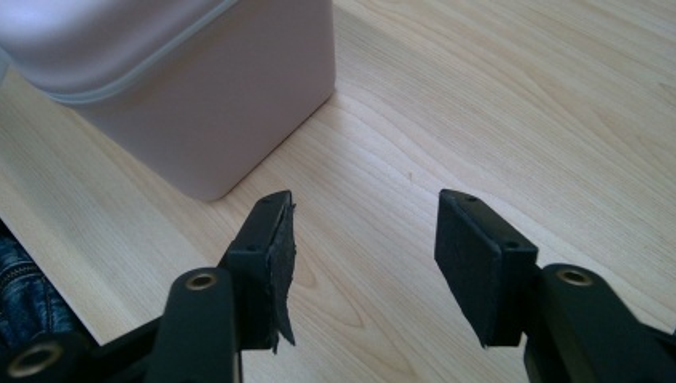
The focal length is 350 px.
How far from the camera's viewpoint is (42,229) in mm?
252

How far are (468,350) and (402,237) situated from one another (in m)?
0.08

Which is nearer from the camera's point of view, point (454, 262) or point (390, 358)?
point (454, 262)

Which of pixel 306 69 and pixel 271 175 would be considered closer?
pixel 306 69

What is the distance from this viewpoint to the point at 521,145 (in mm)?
259

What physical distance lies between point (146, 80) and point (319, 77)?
12.9cm

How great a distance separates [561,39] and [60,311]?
0.44 meters

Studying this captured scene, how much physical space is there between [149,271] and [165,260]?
13 mm

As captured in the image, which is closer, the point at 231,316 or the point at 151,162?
the point at 231,316

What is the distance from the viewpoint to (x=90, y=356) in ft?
0.19

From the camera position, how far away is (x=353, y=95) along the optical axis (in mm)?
283

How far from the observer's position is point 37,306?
24.1 centimetres

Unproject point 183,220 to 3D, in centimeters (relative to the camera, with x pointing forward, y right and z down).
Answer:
(24.9, -11.1, 2.1)

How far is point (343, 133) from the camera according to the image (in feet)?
0.89

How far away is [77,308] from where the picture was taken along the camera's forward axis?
230 mm

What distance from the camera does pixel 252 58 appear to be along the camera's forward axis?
0.18 metres

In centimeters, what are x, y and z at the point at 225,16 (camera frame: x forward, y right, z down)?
(15.1, -4.9, -7.6)

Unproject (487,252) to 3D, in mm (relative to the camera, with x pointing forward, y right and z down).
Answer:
(74, 32, 13)

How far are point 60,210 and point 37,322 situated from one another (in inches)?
3.10

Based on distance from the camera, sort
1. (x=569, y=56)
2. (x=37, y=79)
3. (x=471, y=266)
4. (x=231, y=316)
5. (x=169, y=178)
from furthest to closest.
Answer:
(x=569, y=56) → (x=169, y=178) → (x=37, y=79) → (x=471, y=266) → (x=231, y=316)

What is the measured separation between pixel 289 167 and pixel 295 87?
0.06 m

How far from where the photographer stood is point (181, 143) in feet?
0.61

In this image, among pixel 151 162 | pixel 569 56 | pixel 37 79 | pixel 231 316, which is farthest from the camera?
pixel 569 56
